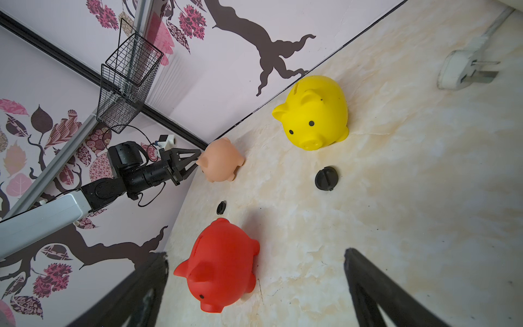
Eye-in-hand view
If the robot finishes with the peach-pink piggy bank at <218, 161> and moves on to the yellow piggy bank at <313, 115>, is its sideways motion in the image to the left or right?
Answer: right
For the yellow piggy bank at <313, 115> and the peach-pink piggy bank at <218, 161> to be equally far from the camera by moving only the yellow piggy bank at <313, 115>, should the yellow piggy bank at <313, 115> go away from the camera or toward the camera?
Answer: away from the camera
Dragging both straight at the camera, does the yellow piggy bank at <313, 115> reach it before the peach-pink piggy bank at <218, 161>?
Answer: yes
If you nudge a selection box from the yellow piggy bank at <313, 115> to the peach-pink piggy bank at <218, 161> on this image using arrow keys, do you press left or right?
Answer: left
